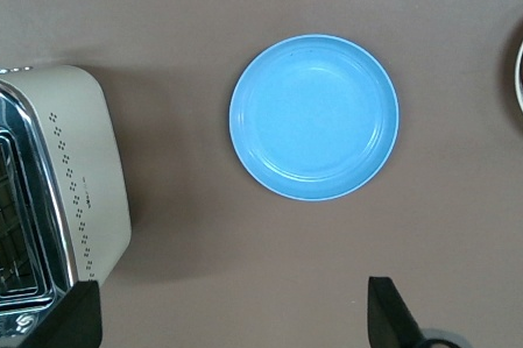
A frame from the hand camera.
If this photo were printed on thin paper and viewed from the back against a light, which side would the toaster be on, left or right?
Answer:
right
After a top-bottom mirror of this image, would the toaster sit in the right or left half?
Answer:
left
